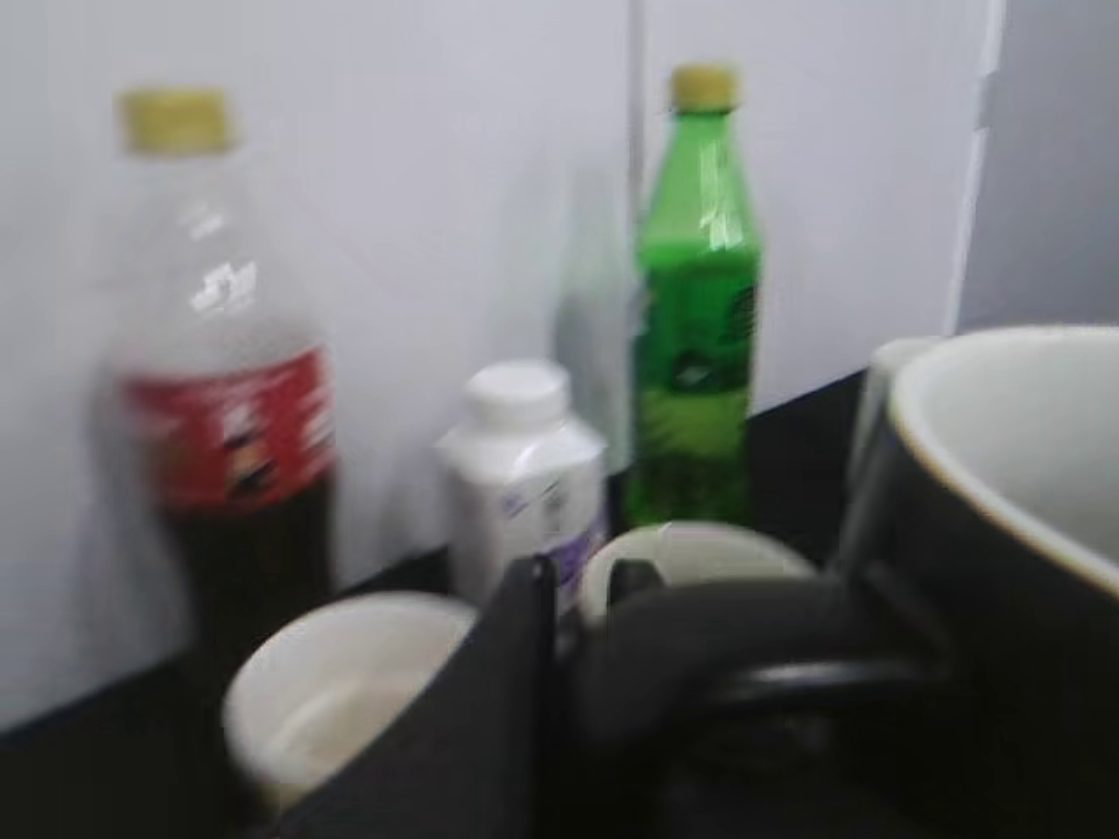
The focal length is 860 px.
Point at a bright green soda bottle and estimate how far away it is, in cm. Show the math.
Location: (695, 298)
Edges: (642, 293), (756, 297)
Size in the image = √((756 − 642)² + (297 − 293)²) = 114 px
Real size ≈ 5.2 cm
Depth = focal length × real size ÷ size in the image = 860 × 5.2 ÷ 114 = 39.2 cm
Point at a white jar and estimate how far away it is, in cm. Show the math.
Location: (523, 478)
Edges: (444, 485), (604, 485)
Size in the image = 604 − 444 = 160 px
Real size ≈ 6.5 cm
Depth = focal length × real size ÷ size in the image = 860 × 6.5 ÷ 160 = 34.9 cm
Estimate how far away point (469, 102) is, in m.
0.396
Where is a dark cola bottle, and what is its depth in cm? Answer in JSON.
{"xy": [226, 387], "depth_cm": 25.9}
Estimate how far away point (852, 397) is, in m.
0.650
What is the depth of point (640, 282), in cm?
39.6
